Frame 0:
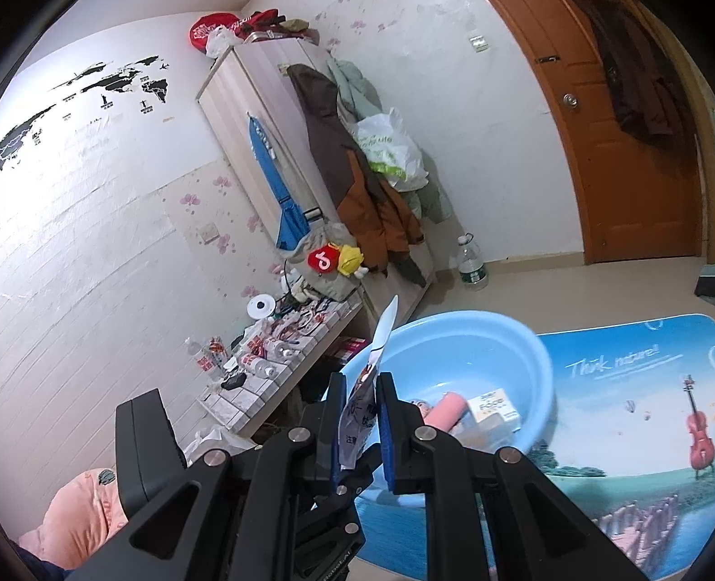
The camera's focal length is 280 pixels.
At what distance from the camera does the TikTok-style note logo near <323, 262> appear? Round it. 105 centimeters.
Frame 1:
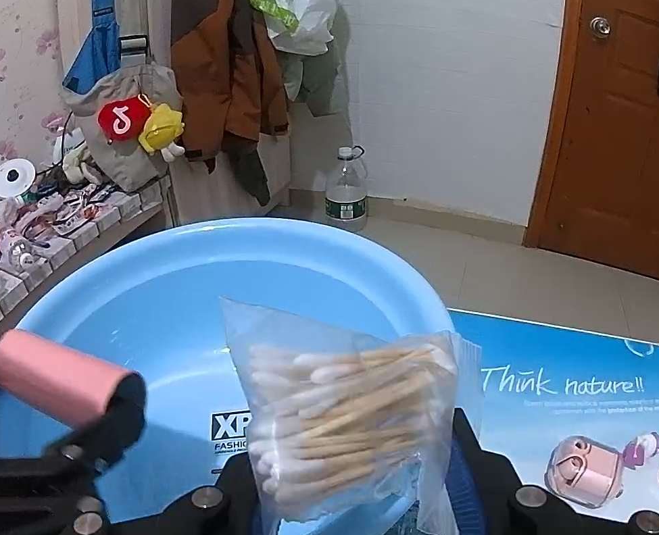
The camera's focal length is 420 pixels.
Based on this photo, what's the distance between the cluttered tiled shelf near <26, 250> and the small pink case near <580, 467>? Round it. 93 centimeters.
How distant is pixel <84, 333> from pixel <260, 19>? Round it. 94 centimeters.
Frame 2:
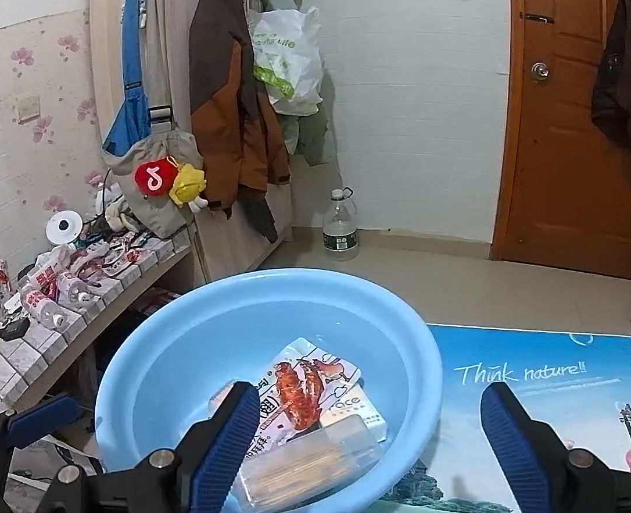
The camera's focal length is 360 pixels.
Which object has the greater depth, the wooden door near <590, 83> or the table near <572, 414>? The wooden door.
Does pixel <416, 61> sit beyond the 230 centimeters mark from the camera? No.
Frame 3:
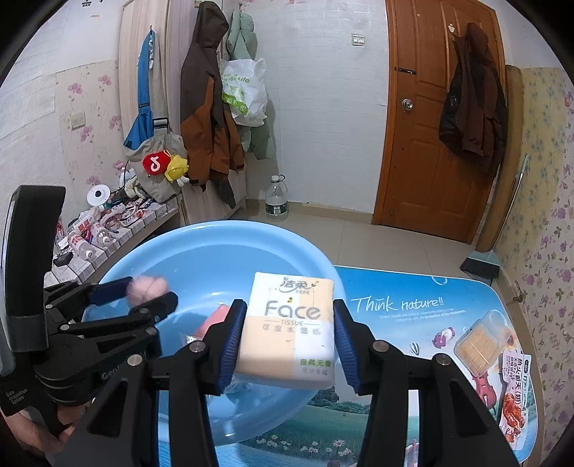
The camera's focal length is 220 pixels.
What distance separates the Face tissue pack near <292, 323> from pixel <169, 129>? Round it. 101 centimeters.
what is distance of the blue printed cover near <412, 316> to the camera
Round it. 26 centimeters.
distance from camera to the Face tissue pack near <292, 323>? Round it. 10 centimeters.
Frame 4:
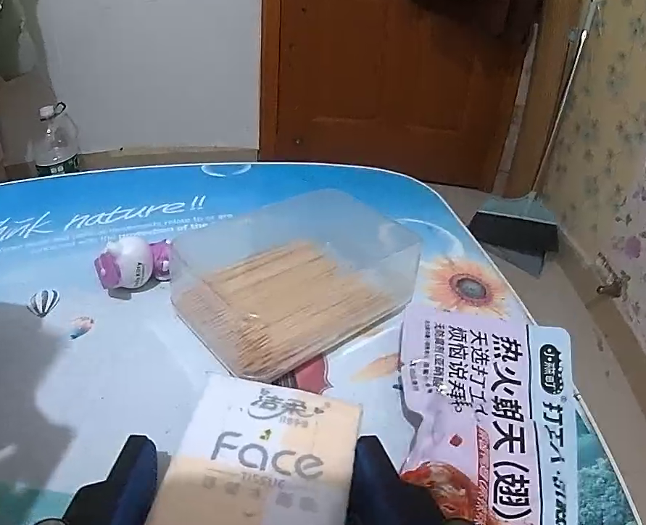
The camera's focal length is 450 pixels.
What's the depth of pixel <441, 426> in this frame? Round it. 13 centimeters.
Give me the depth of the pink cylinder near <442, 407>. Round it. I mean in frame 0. 30 centimeters.
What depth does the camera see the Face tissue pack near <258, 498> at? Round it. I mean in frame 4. 9 centimeters.
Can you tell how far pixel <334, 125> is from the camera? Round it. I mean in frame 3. 125 centimeters.
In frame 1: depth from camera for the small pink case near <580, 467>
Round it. 19 centimeters.
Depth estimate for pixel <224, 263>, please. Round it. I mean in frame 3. 28 centimeters.
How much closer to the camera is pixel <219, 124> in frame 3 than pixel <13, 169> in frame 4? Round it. 57 centimeters.
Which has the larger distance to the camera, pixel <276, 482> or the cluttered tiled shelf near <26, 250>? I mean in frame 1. The cluttered tiled shelf near <26, 250>.
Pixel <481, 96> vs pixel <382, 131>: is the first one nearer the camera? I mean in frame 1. Yes.
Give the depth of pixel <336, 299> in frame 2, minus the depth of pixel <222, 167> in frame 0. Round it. -87 centimeters.
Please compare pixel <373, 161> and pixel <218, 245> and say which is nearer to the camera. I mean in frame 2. Pixel <218, 245>.
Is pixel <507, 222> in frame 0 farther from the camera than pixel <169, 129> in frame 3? Yes.
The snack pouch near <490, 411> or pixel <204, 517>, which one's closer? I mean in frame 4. Pixel <204, 517>.
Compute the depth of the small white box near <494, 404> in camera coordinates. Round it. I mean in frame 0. 27 centimeters.
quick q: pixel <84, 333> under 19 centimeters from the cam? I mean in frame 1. No.
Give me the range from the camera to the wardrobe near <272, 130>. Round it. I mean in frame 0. 96 centimeters.
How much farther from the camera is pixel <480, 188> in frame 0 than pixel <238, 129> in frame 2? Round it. 37 centimeters.
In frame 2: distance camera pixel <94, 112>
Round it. 108 centimeters.
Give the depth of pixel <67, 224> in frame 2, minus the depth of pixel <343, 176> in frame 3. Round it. -45 centimeters.
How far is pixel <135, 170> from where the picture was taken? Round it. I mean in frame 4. 29 centimeters.
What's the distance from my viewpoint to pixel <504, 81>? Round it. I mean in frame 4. 143 centimeters.
